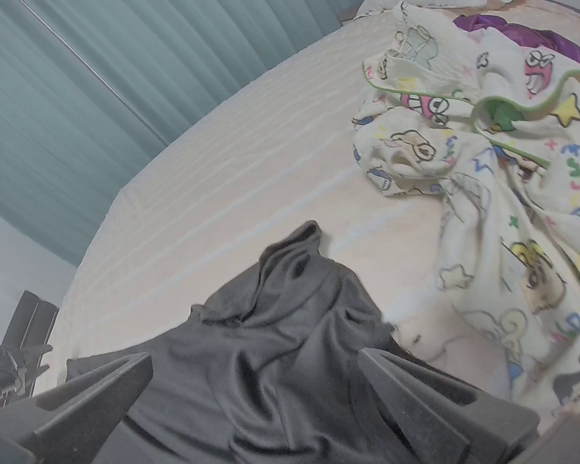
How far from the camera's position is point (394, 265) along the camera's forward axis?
167 mm

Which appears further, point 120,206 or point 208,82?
point 208,82

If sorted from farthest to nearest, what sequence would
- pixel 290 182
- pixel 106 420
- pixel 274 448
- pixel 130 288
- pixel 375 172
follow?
pixel 130 288 > pixel 290 182 > pixel 375 172 > pixel 274 448 > pixel 106 420

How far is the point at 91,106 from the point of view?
939mm

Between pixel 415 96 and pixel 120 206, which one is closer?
pixel 415 96

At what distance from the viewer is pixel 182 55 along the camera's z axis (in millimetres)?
972

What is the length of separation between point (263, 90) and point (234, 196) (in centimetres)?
54.5

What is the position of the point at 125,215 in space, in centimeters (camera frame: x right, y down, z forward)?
(-55.5, -6.1, 64.2)

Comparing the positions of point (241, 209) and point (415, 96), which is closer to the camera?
point (415, 96)

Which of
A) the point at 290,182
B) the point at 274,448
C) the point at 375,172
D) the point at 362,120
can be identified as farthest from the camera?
the point at 290,182

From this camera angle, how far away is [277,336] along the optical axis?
6.34 inches

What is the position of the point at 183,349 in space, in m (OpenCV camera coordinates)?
(-0.103, 0.119, 0.193)

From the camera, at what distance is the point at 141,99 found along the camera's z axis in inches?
41.11

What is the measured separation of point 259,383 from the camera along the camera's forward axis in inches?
5.60

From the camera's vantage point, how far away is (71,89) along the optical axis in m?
0.821

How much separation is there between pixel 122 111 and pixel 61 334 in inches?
50.23

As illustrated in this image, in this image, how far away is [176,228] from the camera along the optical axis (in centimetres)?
37.3

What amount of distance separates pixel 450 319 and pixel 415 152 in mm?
113

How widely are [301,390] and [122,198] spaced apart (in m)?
1.116

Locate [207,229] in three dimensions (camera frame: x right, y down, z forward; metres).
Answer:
(-0.122, -0.004, 0.320)

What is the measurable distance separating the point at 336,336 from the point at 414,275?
0.074m

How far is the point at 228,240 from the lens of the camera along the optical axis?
0.918 ft

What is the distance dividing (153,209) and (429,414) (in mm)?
609
